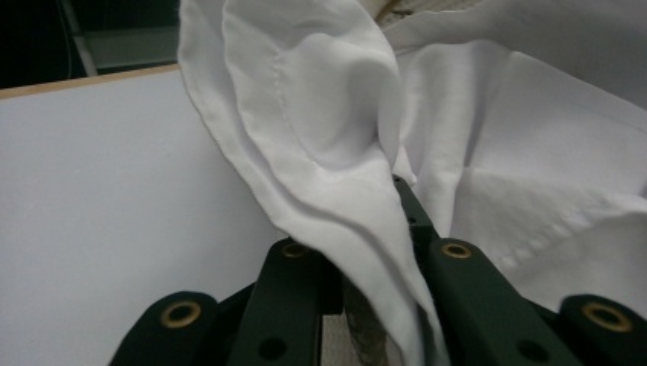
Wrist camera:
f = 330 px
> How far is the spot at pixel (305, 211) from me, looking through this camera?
approx. 7.5 cm
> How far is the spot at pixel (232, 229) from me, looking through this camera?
approx. 21.4 cm
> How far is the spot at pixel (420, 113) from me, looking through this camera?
approx. 20.5 cm
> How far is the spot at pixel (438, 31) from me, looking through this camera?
approx. 21.1 cm
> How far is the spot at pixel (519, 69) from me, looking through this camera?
approx. 19.9 cm
